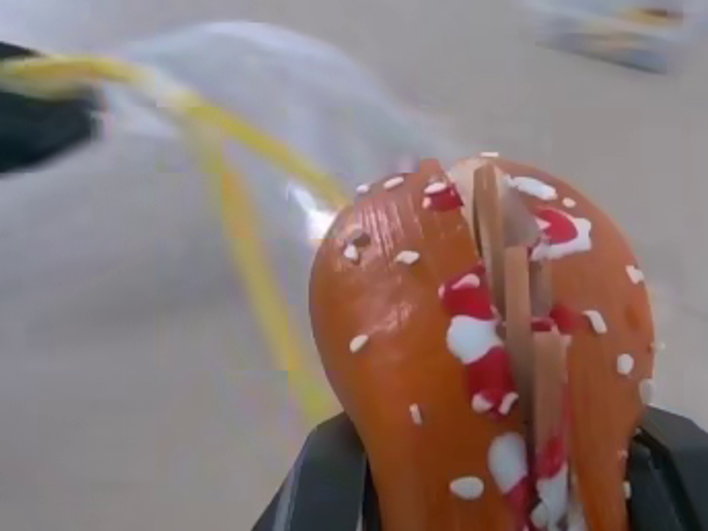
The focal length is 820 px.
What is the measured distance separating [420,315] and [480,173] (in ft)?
0.067

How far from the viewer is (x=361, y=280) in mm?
77

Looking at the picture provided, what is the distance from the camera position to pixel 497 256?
7.4 centimetres

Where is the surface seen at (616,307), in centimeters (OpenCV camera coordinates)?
(2.4, 0.4, 7.4)

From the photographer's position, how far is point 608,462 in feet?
0.216

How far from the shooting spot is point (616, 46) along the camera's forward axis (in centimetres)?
47.0

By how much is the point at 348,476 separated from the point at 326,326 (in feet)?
0.056

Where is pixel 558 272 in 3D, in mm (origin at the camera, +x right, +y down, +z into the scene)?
(19, 1, 74)

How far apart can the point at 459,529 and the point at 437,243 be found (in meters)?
0.027

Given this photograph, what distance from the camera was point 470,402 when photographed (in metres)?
0.064

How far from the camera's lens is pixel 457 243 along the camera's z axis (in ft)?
0.245

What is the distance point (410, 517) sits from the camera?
63 millimetres

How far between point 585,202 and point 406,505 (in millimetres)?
40

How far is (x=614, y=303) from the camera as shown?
7.4 cm

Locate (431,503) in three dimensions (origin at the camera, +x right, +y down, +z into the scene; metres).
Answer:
(0.006, 0.019, 0.062)

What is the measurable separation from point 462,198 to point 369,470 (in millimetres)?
28

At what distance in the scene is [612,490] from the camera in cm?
6.5
